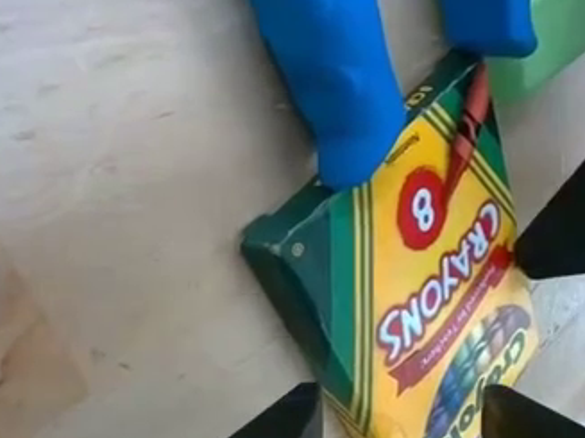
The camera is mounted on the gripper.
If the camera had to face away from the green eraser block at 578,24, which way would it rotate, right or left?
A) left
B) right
A) left
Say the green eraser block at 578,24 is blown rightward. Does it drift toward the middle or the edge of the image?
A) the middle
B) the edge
B) the edge
